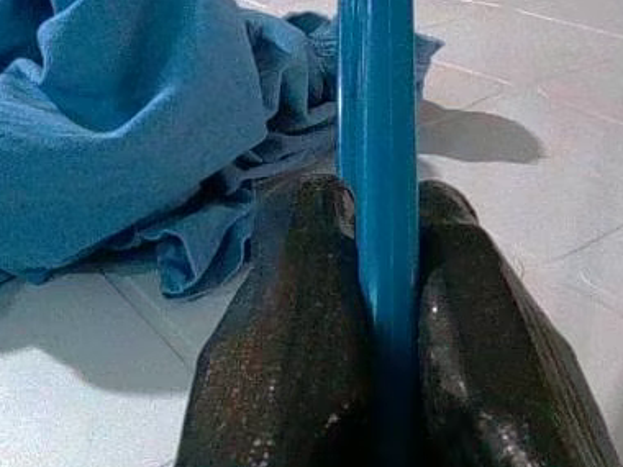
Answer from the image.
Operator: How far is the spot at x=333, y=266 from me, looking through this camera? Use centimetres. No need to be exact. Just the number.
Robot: 7
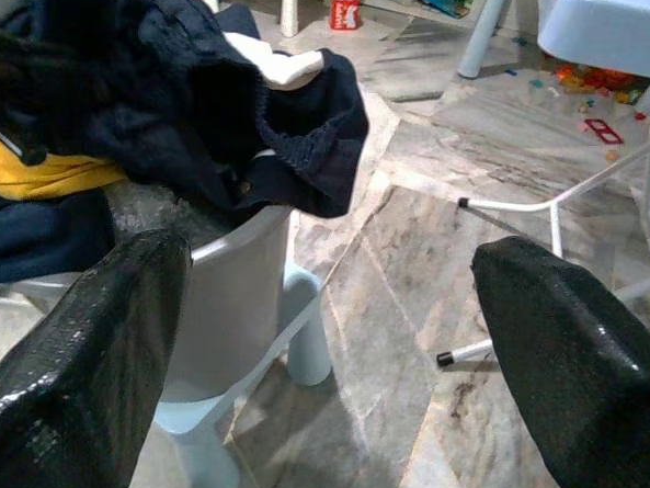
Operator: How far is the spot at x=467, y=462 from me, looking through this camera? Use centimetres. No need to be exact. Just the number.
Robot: 78
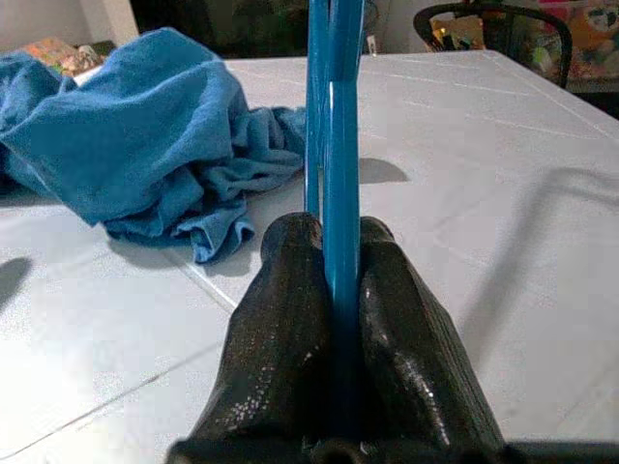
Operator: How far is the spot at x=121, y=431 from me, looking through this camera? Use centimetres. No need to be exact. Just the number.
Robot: 13
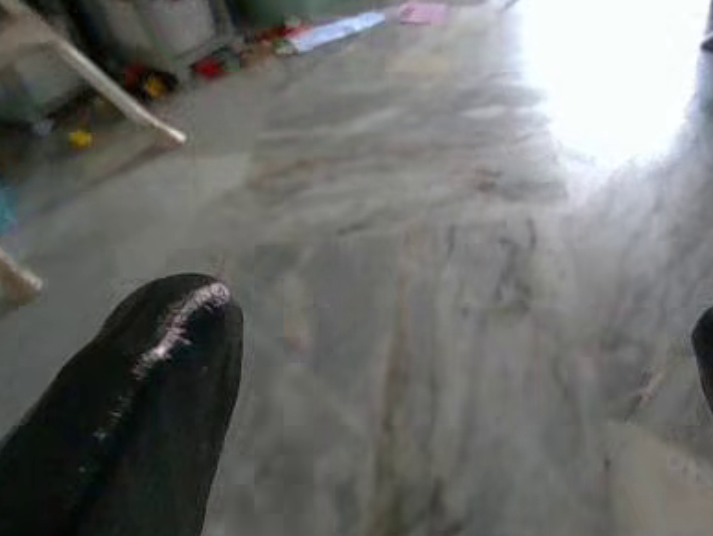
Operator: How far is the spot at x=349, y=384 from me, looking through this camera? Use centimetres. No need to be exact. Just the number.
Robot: 111
